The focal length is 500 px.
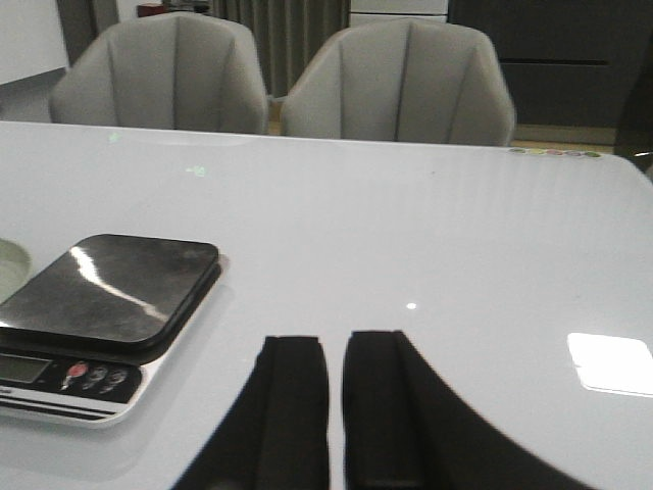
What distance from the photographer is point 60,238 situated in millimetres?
555

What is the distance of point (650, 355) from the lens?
0.398 meters

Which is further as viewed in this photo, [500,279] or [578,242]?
[578,242]

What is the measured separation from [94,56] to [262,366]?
4.005 ft

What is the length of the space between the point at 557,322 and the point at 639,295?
3.91 inches

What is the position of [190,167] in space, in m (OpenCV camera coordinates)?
(-0.197, -0.096, 0.745)

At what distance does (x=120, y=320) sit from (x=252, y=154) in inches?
18.53

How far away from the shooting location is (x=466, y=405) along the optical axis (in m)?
0.087

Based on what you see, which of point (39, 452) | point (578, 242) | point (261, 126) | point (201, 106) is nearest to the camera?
point (39, 452)

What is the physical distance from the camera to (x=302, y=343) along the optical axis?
0.112 metres

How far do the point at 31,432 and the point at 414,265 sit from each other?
1.145 feet

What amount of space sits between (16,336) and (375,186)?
1.512 ft

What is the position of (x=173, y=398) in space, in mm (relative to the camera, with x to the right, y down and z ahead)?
(-105, 116, 355)

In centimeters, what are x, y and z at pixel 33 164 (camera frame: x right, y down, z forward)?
(-43.0, -10.1, 75.1)

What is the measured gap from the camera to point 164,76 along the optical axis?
118.9 cm

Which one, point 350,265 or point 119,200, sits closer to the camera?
point 350,265

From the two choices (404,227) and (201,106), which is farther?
(201,106)

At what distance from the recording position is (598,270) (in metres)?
0.507

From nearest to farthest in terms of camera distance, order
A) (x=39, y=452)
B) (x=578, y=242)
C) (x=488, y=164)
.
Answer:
(x=39, y=452) < (x=578, y=242) < (x=488, y=164)

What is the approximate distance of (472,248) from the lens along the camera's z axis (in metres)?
0.542

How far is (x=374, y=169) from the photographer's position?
0.747 m

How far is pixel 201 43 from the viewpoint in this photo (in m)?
1.145

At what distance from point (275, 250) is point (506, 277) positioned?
0.770 feet
